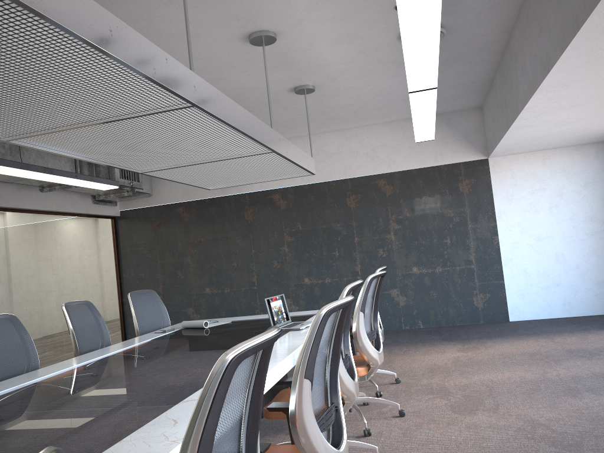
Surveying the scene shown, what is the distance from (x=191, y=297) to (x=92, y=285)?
5.45 feet

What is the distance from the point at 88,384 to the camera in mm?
3038

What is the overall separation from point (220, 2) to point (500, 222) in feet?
18.9

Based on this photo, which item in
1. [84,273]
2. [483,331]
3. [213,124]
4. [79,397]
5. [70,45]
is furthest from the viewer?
[84,273]

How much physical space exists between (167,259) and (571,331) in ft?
21.4

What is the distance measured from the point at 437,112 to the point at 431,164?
2.70 feet

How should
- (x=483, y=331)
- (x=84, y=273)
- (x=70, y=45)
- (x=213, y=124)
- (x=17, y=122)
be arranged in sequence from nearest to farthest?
1. (x=70, y=45)
2. (x=17, y=122)
3. (x=213, y=124)
4. (x=483, y=331)
5. (x=84, y=273)

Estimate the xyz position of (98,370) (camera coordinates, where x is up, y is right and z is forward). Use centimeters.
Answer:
(-95, -135, 347)

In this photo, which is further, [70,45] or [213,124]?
[213,124]

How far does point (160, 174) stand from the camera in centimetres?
523

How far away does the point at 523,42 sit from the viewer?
4769mm

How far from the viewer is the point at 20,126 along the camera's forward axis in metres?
3.16

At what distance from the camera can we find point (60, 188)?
23.6 ft

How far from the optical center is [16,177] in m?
6.35

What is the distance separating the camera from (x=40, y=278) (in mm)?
7694

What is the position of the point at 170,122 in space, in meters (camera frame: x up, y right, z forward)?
(0.68, -0.86, 3.43)

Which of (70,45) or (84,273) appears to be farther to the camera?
(84,273)

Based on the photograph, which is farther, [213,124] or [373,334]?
[373,334]

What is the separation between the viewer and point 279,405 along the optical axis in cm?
254

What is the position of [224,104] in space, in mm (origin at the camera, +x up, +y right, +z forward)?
(814, -518, 3494)

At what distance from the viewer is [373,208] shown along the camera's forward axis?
856cm

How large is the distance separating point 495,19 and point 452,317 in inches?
187

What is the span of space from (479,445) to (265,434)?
5.24ft
